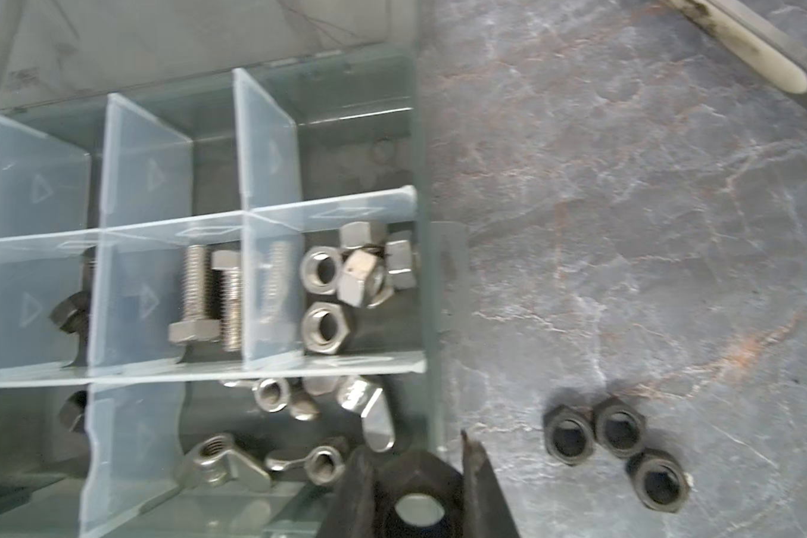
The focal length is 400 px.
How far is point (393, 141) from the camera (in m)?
0.221
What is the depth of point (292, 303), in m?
0.201
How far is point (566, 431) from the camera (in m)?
0.186
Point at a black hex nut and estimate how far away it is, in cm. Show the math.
Location: (567, 428)
Endpoints: (545, 437), (593, 433)
Apparent span = sqrt((593 - 545)^2 + (437 - 433)^2) = 48 px
Real span ≈ 2.1 cm
Depth = focal length * real span / apparent span = 400 * 2.1 / 48 = 17.5 cm
